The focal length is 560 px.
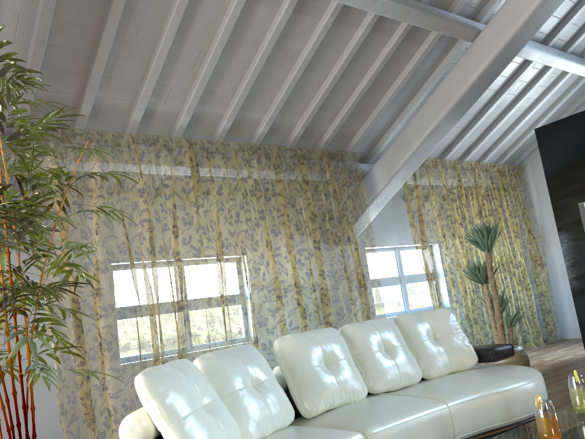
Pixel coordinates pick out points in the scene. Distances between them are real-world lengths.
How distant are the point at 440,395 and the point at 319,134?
11.8 feet

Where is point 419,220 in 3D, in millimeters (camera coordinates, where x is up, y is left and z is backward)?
(-37, -3876, -16921)

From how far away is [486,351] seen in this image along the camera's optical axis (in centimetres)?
359

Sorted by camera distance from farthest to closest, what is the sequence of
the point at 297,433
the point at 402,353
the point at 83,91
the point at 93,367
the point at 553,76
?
the point at 93,367 > the point at 553,76 > the point at 83,91 > the point at 402,353 > the point at 297,433

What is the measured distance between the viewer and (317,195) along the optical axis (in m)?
11.3

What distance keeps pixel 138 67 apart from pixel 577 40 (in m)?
4.98

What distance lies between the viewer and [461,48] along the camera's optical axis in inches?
221

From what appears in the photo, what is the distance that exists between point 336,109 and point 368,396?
3.37 metres

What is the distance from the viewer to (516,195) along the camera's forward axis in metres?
21.2

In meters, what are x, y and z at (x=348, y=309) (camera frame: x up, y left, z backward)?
(-1.76, -1.08, -10.84)

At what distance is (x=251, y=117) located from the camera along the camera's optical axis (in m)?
5.30

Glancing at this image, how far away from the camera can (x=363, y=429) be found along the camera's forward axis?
8.08 feet

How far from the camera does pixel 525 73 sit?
21.1ft

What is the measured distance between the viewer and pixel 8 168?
3051 mm

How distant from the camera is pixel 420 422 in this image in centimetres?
263

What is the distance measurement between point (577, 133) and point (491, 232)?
171 cm

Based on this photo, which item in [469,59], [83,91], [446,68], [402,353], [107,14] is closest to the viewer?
[402,353]

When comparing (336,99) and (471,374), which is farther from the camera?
(336,99)

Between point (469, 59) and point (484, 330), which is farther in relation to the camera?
point (484, 330)

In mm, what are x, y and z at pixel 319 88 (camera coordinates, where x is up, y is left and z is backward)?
(1262, -258, -5359)

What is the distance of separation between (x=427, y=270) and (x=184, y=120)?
13509mm

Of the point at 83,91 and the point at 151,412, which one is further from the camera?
the point at 83,91

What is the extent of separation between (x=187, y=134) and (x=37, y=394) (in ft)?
8.38
